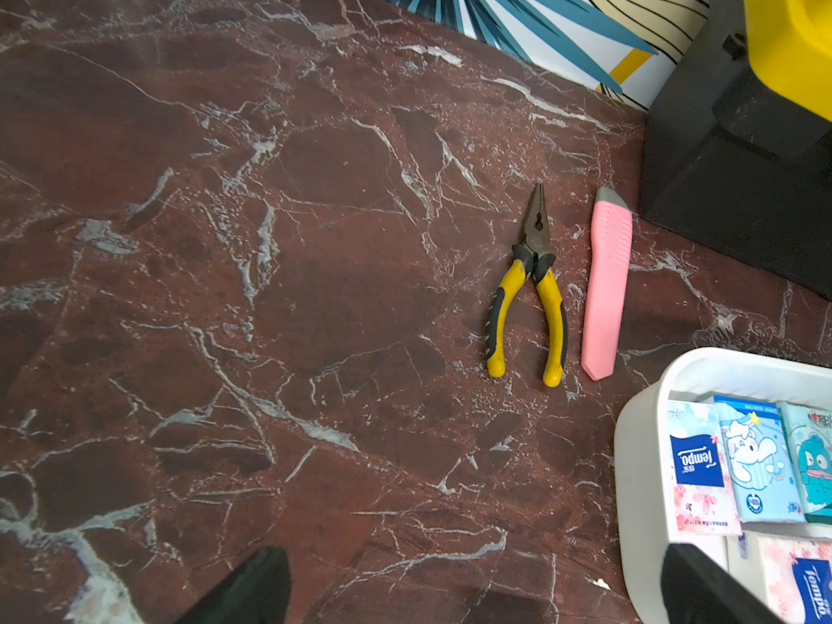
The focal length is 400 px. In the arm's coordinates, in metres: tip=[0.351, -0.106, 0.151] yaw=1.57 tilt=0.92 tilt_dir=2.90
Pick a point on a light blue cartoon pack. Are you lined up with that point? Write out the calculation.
Light blue cartoon pack: at (765, 484)
Spot straight below the gripper: (398, 540)
Error right in the picture ≈ 0.224 m
Error up in the picture ≈ 0.029 m
Picture right, in the arm's axes = (cos(yaw), sin(yaw)) = (cos(1.57), sin(1.57)) = (0.001, 1.000)
Picture up, in the arm's axes = (-sin(yaw), cos(yaw)) = (-1.000, 0.001)
Move = error right * picture right + error up * picture up = 0.224 * (0.001, 1.000) + 0.029 * (-1.000, 0.001) = (-0.029, 0.224) m
Goal = tip + move = (0.351, -0.106) + (-0.029, 0.224) = (0.322, 0.118) m
Length of the move = sqrt((-0.029)^2 + 0.224^2) = 0.226 m
Lined up (within 0.02 m)? 0.226 >= 0.02, so no
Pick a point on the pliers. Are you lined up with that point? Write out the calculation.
Pliers: at (532, 253)
Spot straight below the gripper: (398, 540)
Error right in the picture ≈ 0.083 m
Error up in the picture ≈ 0.180 m
Picture right, in the arm's axes = (cos(yaw), sin(yaw)) = (cos(1.57), sin(1.57)) = (0.001, 1.000)
Picture up, in the arm's axes = (-sin(yaw), cos(yaw)) = (-1.000, 0.001)
Move = error right * picture right + error up * picture up = 0.083 * (0.001, 1.000) + 0.180 * (-1.000, 0.001) = (-0.180, 0.083) m
Goal = tip + move = (0.351, -0.106) + (-0.180, 0.083) = (0.171, -0.023) m
Length of the move = sqrt((-0.180)^2 + 0.083^2) = 0.198 m
Lined up (within 0.02 m)? 0.198 >= 0.02, so no
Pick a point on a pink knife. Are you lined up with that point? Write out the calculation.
Pink knife: at (611, 224)
Spot straight below the gripper: (398, 540)
Error right in the picture ≈ 0.151 m
Error up in the picture ≈ 0.214 m
Picture right, in the arm's axes = (cos(yaw), sin(yaw)) = (cos(1.57), sin(1.57)) = (0.001, 1.000)
Picture up, in the arm's axes = (-sin(yaw), cos(yaw)) = (-1.000, 0.001)
Move = error right * picture right + error up * picture up = 0.151 * (0.001, 1.000) + 0.214 * (-1.000, 0.001) = (-0.214, 0.151) m
Goal = tip + move = (0.351, -0.106) + (-0.214, 0.151) = (0.137, 0.045) m
Length of the move = sqrt((-0.214)^2 + 0.151^2) = 0.262 m
Lined up (within 0.02 m)? 0.262 >= 0.02, so no
